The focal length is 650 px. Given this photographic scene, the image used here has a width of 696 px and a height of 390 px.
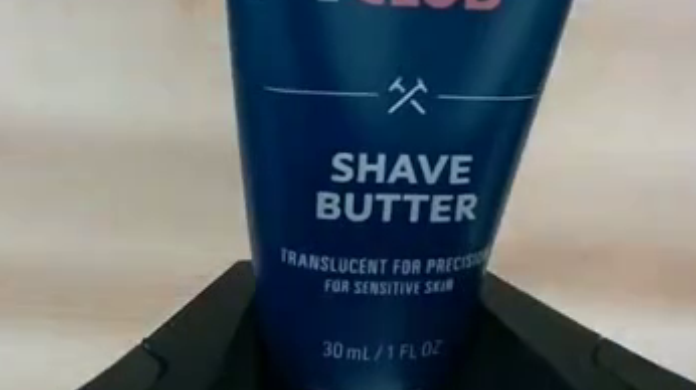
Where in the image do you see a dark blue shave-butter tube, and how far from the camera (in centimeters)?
[415,127], 6.7 centimeters

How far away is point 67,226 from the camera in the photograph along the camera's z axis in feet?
0.627

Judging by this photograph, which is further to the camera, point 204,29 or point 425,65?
point 204,29

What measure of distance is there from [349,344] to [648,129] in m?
0.132

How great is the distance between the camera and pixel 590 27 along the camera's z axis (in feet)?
0.552

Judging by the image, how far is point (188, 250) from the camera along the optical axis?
19.4 cm

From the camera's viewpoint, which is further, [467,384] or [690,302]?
[690,302]

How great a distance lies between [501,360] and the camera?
81 mm

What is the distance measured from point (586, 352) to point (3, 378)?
205mm

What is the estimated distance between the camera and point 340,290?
75 mm

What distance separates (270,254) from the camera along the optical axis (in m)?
0.078

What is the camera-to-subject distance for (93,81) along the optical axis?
0.174 metres

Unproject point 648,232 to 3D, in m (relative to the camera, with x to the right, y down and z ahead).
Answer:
(0.084, 0.010, 0.190)

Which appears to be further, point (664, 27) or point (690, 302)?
point (690, 302)

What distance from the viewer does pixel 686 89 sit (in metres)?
0.174

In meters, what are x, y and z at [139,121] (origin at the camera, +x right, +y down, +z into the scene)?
(-0.058, -0.020, 0.178)

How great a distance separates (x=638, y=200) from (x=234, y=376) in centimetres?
14.6
